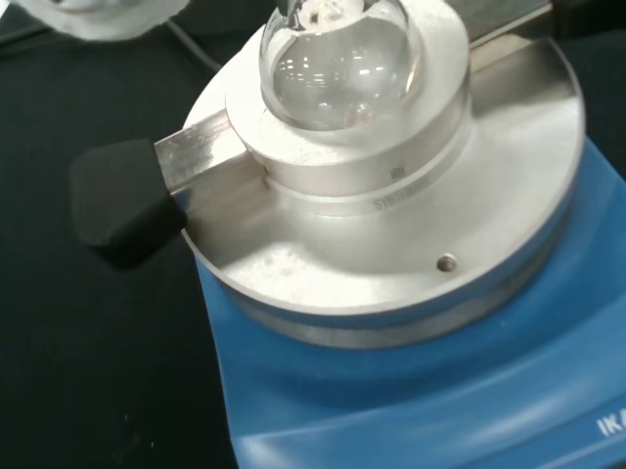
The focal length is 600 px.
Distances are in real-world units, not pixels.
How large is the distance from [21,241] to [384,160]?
263mm

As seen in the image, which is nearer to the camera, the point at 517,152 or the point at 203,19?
the point at 517,152

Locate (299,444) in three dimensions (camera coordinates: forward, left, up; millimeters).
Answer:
(190, 5, -66)

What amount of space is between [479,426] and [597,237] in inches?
2.96

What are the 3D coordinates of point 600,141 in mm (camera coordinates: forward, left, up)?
(287, -135, 45)

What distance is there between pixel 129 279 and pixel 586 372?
226mm

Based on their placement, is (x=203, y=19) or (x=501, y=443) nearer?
(x=501, y=443)

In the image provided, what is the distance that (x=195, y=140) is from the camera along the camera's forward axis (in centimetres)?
19.9

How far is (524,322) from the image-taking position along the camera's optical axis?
0.631 feet

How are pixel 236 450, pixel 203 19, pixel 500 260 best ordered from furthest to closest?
pixel 203 19, pixel 236 450, pixel 500 260

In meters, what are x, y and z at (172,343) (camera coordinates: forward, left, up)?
(0.289, 0.069, -0.052)

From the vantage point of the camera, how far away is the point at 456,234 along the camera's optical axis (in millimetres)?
180

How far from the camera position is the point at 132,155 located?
19.8 centimetres

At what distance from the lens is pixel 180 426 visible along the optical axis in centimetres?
26.5

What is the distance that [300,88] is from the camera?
0.18 metres

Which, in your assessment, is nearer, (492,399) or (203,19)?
(492,399)

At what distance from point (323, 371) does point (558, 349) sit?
0.07 meters

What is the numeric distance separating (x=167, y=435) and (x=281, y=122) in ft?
0.51

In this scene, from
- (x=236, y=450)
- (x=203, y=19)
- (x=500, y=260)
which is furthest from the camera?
(x=203, y=19)

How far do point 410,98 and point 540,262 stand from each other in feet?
0.23

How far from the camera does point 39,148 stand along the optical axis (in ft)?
1.29

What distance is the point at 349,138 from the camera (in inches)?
6.87

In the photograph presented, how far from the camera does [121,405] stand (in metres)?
0.28
